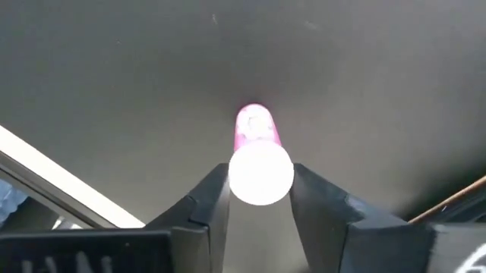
(1) will need to grip the white bottle, how wide is it
Roughly is fine. Don't use digits.
Solution: Two centimetres
